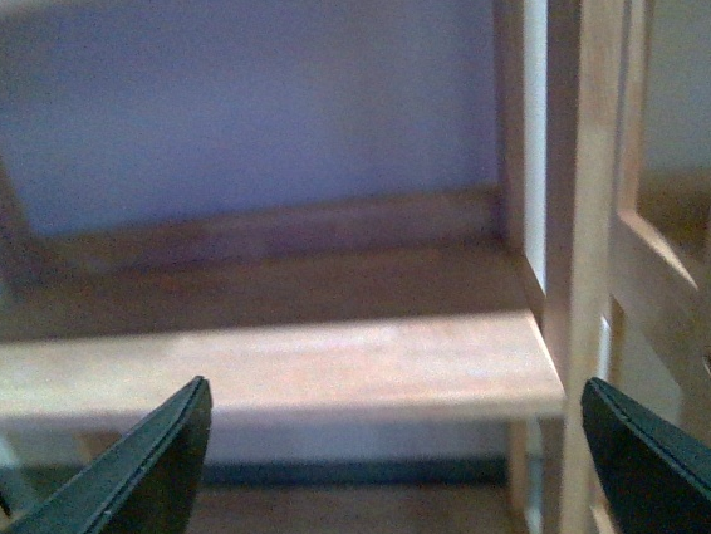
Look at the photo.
Is the spot at (x=621, y=525) more than 6.7 inches from where the picture was taken? Write 1 for yes and 0 for no.
0
Tell me the distance from the camera to the spot at (x=103, y=456). (in inches) Digits only.
2.9
Estimate, in the real 3D scene, the distance from the spot at (x=332, y=352) to the shelf board @ (x=266, y=368). (in inches) Digits only.
2.1
Please identify which of the shelf board @ (x=266, y=368) and the spot at (x=604, y=131) is nearest the camera.
spot at (x=604, y=131)
Given the spot at (x=706, y=356) and the spot at (x=410, y=324), return the one closer to the camera.
spot at (x=706, y=356)
How far does the camera sit from the spot at (x=643, y=479)? (in inches) Digits only.
3.2
How much distance separates the camera from the spot at (x=332, y=352)? (in inches) Digits only.
16.1
Between the spot at (x=706, y=356) and the spot at (x=621, y=525), how far is it? (in inches) Digits only.
12.7
